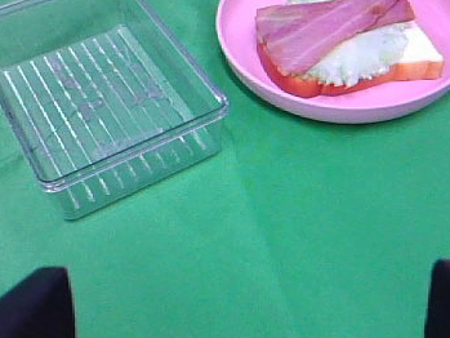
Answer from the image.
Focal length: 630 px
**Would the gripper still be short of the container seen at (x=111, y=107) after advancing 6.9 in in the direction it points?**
Yes

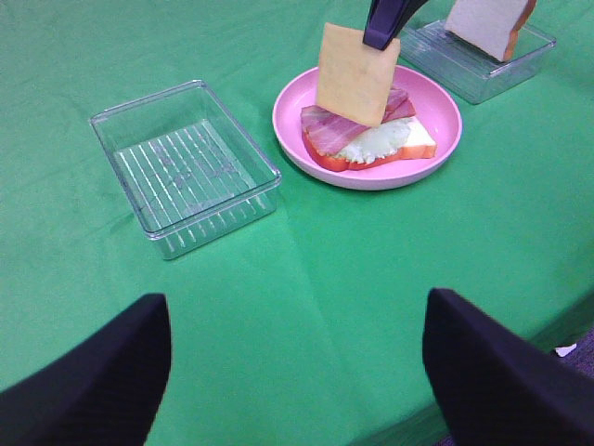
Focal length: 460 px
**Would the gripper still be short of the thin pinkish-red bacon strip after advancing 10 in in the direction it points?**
Yes

